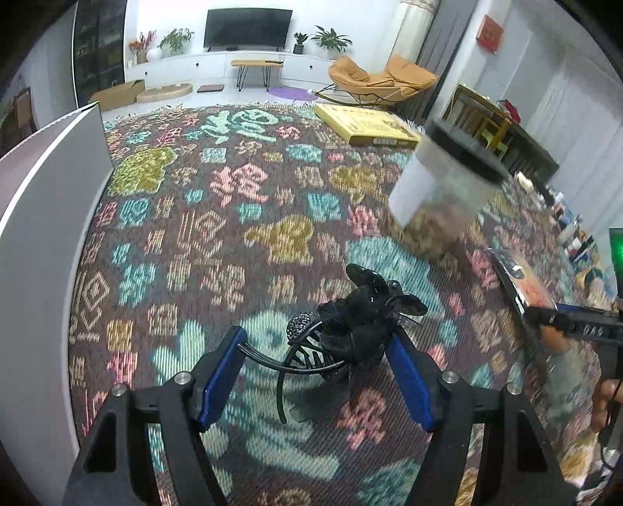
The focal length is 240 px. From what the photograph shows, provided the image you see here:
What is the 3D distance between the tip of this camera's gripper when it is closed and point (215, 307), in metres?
0.07

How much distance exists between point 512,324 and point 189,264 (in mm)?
335

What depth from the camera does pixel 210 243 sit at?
7.12 inches

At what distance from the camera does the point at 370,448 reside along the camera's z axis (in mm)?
120

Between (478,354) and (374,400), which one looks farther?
(478,354)

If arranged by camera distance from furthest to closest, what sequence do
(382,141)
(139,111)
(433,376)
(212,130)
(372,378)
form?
(139,111)
(382,141)
(212,130)
(372,378)
(433,376)

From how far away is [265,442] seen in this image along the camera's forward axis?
112 mm

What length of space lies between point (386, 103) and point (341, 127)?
1.65m

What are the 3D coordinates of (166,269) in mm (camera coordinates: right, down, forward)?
(-113, 2, 159)

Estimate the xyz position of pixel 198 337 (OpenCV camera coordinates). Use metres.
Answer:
(-0.076, 0.046, 0.139)

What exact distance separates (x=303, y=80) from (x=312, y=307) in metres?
2.67

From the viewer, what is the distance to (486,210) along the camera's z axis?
0.33m

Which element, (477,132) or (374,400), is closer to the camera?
(374,400)

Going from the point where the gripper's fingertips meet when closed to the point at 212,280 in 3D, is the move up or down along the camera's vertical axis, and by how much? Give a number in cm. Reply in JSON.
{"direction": "up", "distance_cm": 2.5}

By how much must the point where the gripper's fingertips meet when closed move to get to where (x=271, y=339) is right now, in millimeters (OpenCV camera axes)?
(-28, 13, 20)

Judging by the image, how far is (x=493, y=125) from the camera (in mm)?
1360

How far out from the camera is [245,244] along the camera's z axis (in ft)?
0.61

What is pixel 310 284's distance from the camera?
180 millimetres

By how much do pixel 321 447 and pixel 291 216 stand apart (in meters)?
0.19

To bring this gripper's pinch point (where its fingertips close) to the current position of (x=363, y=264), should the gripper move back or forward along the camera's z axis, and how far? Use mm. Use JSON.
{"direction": "forward", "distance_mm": 70}

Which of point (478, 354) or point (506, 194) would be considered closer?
point (478, 354)

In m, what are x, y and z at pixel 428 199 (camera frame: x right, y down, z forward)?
(0.094, -0.056, 0.177)

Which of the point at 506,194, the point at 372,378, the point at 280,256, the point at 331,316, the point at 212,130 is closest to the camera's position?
the point at 331,316

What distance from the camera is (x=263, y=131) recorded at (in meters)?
0.30

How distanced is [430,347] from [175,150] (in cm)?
35.5

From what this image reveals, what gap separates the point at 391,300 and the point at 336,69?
2.08 m

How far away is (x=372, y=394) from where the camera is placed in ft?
0.47
